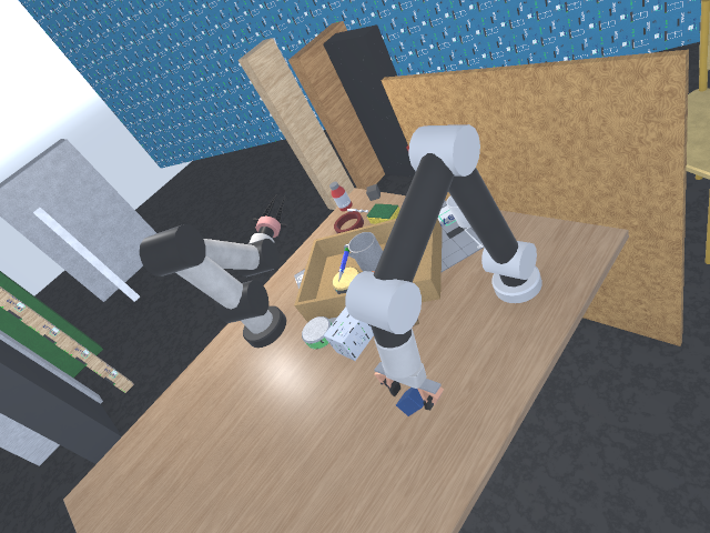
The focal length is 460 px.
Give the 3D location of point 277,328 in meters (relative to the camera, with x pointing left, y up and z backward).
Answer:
(0.214, -0.171, -1.283)

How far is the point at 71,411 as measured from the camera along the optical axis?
8.042 ft

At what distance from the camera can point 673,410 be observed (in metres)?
1.566

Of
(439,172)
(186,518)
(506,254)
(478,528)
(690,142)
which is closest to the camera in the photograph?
(439,172)

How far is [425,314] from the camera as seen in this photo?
1.122m

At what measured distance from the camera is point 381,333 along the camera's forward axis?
0.712 metres

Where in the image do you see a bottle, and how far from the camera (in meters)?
[341, 197], 1.561 meters

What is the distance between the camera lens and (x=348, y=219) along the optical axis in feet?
5.071

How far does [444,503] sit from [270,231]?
955mm

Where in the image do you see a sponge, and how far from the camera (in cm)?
(383,213), 142.3 cm

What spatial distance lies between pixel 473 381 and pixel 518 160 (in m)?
0.880

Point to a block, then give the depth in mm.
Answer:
[411,401], 809 mm

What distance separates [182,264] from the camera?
1030 millimetres

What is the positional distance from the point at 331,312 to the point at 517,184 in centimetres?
84.3

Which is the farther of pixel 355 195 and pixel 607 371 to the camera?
pixel 607 371

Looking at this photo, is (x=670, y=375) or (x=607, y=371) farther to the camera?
(x=607, y=371)

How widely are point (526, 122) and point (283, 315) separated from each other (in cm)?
92.8

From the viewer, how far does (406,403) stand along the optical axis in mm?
824

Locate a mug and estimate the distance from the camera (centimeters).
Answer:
[367, 255], 126.6 centimeters

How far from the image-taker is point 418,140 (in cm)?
75.3

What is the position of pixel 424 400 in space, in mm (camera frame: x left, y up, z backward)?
(-118, -228, -789)
